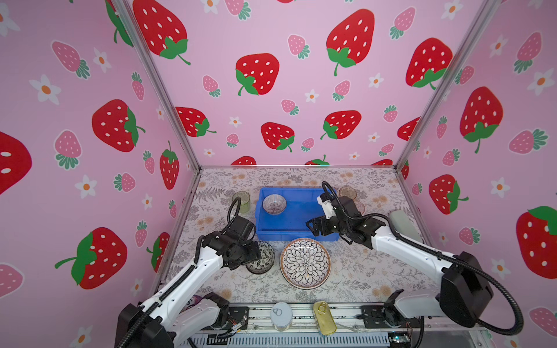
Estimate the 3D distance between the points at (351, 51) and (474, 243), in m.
0.85
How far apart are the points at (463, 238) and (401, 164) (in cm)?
54.1
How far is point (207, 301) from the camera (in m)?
0.65
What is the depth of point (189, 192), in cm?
118.8
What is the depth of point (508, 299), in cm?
36.5
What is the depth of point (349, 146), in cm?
117.7
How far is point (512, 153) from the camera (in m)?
0.63
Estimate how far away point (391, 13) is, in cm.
73.3
